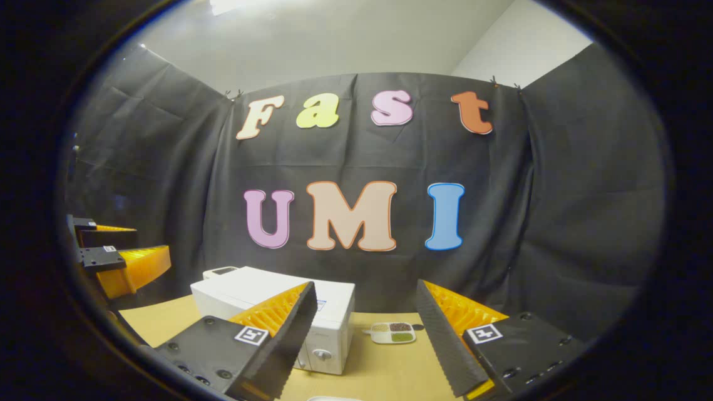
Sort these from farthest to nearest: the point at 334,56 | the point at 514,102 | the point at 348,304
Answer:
1. the point at 334,56
2. the point at 514,102
3. the point at 348,304

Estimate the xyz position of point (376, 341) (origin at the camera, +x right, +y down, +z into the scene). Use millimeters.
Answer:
(63, 571, 543)

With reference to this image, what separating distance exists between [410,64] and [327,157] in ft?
5.597

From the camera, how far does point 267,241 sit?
2.786 feet

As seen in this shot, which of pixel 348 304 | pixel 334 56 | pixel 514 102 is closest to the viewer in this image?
pixel 348 304

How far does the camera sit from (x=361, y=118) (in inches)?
33.10

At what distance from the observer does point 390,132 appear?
2.679 ft

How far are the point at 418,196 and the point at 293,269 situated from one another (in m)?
0.661

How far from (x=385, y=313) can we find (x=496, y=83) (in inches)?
59.80

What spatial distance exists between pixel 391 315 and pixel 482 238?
56.8 centimetres

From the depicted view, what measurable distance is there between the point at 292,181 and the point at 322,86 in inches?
23.96

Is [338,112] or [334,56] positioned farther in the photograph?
[334,56]

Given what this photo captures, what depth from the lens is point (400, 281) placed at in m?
0.779

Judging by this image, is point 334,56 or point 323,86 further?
point 334,56

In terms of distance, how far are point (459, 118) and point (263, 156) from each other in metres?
0.956

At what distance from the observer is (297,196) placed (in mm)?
845

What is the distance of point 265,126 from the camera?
2.980 ft

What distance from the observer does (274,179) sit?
86.7 cm

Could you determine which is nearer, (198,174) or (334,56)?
(198,174)

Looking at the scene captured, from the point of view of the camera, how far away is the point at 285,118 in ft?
2.943

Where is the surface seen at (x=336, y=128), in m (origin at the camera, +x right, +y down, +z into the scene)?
(-0.094, -0.369, 0.850)

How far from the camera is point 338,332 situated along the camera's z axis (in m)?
0.331

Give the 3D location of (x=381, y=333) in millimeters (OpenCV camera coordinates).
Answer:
(86, 570, 590)
